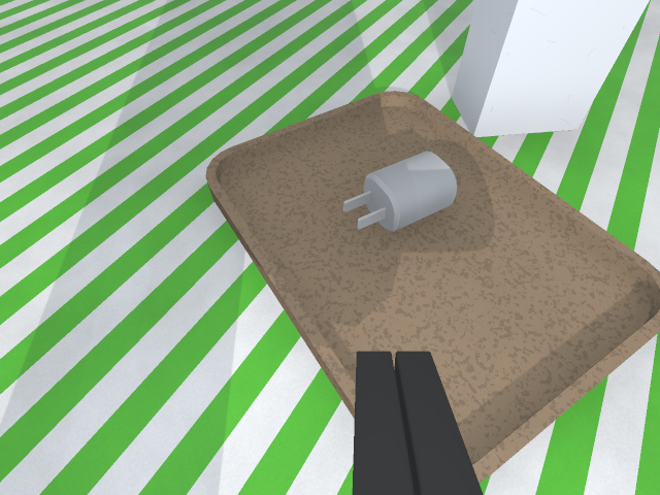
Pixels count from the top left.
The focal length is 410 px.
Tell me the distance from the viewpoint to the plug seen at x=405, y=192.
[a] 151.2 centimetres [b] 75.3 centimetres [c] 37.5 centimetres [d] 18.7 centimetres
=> [d]
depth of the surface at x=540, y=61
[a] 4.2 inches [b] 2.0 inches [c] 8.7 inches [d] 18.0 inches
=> [c]
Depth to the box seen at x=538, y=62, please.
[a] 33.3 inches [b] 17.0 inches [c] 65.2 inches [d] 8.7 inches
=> [d]
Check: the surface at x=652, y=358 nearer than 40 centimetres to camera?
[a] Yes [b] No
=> [a]
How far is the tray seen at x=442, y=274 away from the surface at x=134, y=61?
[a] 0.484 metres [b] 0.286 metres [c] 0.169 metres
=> [b]
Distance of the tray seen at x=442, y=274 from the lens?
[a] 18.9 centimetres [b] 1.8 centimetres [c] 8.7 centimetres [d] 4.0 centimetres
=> [a]
